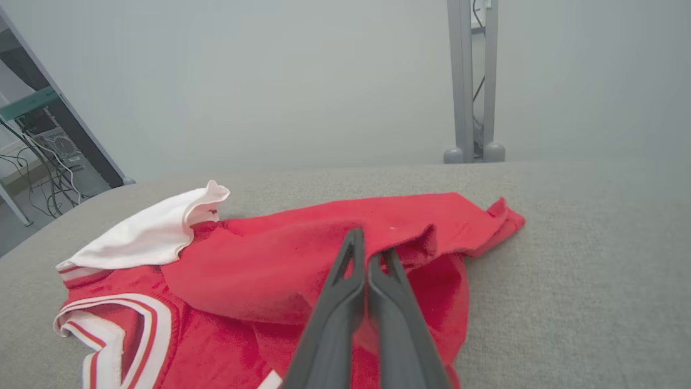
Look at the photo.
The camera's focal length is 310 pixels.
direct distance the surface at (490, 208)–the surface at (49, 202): 232.8 cm.
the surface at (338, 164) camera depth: 71.4 cm.
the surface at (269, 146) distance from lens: 74.8 cm.
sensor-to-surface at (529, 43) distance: 47.8 cm.
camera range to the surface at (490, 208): 23.6 cm.
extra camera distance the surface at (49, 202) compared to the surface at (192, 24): 112.7 cm.
